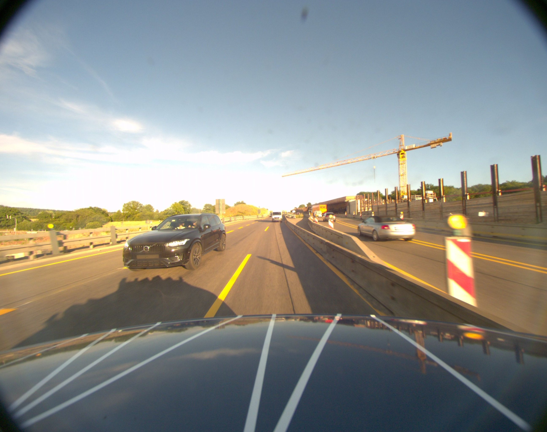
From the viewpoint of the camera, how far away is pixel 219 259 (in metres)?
7.64

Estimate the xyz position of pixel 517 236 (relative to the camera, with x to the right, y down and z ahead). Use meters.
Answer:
(11.84, 0.88, 9.37)

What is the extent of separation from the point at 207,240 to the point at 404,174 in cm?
8795

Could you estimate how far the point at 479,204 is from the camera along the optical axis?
20.9m

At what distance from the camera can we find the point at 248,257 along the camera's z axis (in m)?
7.93

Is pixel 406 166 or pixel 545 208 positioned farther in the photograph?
pixel 406 166

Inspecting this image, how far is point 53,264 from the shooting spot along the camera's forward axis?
7.83 m

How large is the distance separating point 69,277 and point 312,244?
8.68 m

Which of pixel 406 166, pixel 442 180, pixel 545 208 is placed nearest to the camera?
pixel 545 208

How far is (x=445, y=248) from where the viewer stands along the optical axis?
27.5ft

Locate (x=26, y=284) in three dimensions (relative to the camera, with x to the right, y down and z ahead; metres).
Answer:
(-6.96, 1.86, 5.38)

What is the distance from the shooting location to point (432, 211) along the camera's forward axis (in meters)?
27.3

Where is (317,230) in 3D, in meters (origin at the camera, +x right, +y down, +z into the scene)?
(3.30, 0.90, 14.67)

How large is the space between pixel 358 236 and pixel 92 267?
45.4 feet

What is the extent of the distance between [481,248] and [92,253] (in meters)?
18.3

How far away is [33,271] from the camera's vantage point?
22.6 ft

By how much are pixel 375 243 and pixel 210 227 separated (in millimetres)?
8517

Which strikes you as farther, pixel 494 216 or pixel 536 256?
pixel 494 216

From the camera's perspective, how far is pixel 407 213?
32.3 meters

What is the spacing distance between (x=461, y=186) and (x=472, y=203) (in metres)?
2.42

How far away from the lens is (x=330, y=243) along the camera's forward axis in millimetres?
9288

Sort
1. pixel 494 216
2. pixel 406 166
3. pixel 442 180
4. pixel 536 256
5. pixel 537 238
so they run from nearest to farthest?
pixel 536 256 < pixel 537 238 < pixel 494 216 < pixel 442 180 < pixel 406 166

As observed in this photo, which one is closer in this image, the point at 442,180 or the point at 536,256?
the point at 536,256
